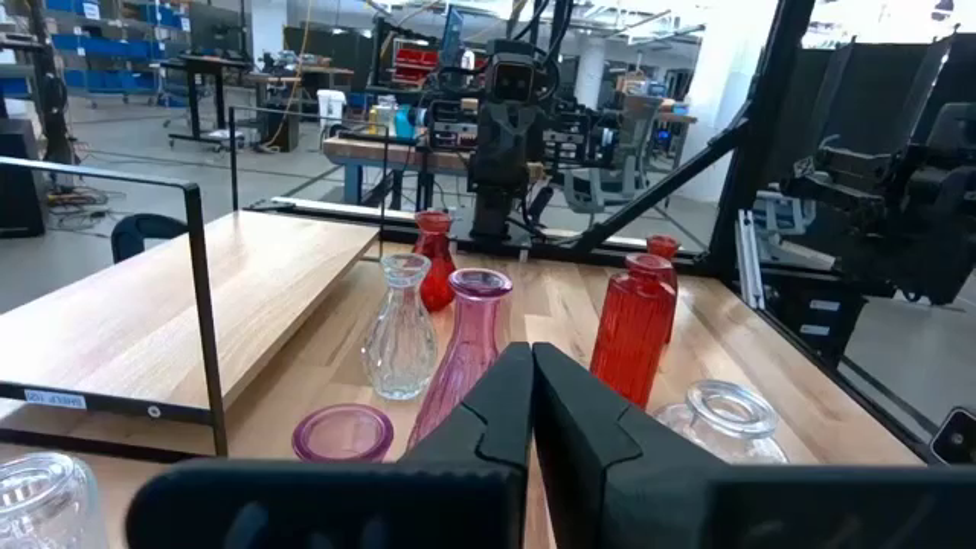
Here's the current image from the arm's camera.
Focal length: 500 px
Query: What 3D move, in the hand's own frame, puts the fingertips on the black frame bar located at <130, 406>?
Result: Left by 22.5 cm; down by 11.5 cm; forward by 14.9 cm
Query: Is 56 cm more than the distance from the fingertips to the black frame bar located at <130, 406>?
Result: Yes
